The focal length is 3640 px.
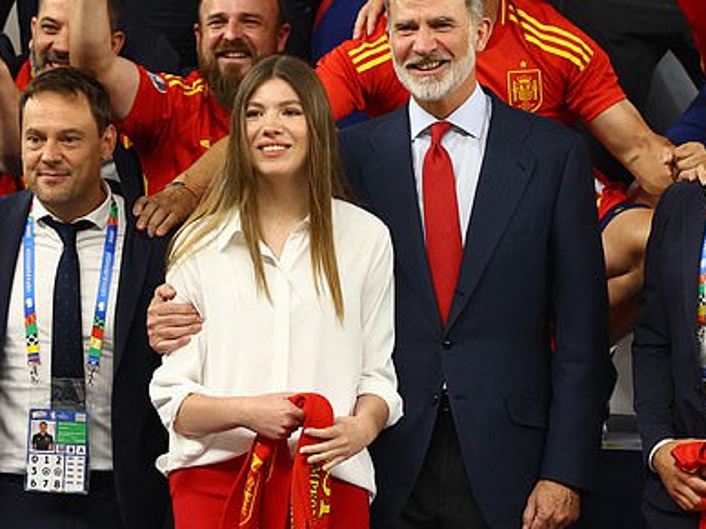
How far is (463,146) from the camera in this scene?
26.9ft

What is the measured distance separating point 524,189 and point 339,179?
0.42 metres

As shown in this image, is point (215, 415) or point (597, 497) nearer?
point (215, 415)

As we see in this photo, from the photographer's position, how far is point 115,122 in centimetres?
983

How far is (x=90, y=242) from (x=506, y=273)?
46.0 inches

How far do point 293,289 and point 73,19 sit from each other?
177 cm

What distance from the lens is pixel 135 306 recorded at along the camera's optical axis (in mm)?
8464

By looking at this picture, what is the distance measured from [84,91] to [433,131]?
1.01 metres

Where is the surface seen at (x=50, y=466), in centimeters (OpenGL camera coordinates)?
(-70, -46, -836)

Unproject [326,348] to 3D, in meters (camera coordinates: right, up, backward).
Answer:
(-0.05, -0.17, -7.55)

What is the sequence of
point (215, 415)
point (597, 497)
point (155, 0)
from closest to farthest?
point (215, 415) < point (597, 497) < point (155, 0)

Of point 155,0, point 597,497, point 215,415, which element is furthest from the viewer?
point 155,0

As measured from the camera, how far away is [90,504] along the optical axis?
8472mm

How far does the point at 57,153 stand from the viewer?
8.50 meters

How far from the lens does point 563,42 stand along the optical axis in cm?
989

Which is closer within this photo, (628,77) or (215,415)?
(215,415)

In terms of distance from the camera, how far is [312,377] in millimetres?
7501

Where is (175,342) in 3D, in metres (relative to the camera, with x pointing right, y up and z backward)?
(-0.37, -0.16, -7.51)

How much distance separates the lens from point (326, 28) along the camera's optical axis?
443 inches

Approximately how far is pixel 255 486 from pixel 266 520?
0.37ft

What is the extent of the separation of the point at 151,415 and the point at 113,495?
212mm

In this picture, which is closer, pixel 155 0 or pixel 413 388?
pixel 413 388

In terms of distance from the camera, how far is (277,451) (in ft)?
24.2
